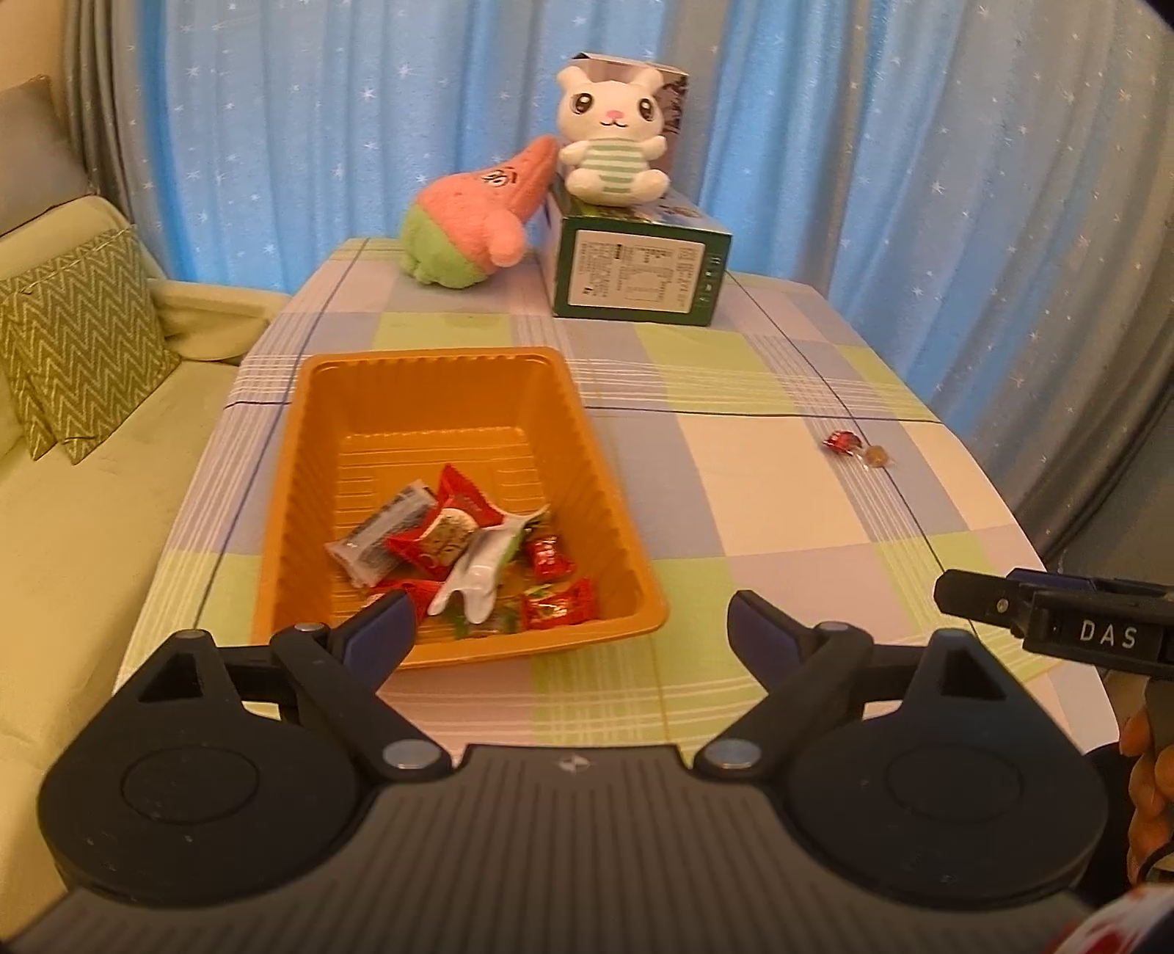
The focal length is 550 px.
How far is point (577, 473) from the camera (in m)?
0.375
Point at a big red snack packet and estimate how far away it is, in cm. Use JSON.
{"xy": [434, 544], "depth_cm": 32.4}
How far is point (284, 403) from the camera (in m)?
0.456
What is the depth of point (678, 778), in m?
0.055
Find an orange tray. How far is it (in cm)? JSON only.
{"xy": [376, 422], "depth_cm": 43.6}
